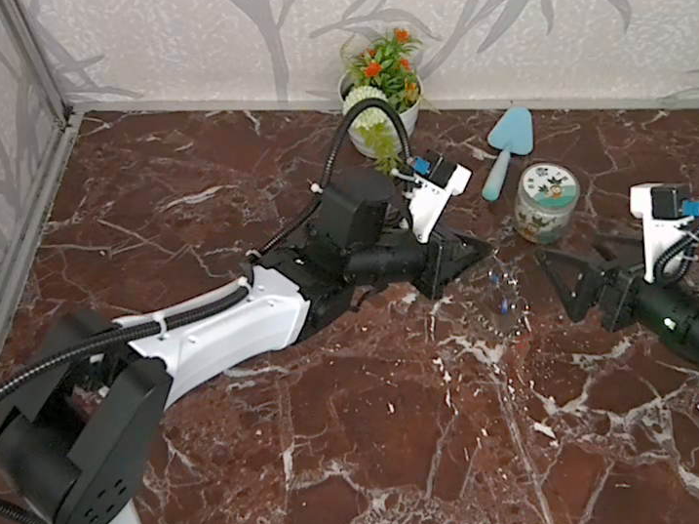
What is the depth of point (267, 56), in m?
1.210
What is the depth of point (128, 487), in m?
0.497
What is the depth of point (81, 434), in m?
0.463
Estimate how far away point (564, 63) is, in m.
1.234
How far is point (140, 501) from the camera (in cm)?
83.1
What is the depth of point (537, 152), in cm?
118.0
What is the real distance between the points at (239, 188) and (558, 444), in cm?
59.1
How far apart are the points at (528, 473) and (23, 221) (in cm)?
84.7
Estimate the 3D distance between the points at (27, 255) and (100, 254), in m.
0.120
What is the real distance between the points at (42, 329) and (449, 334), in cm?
55.4
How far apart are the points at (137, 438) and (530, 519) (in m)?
0.530
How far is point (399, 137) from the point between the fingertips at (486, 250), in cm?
17.6
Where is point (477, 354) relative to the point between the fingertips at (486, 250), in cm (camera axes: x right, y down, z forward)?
0.7, 15.2, 12.6
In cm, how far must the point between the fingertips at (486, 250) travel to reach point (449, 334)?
20.0
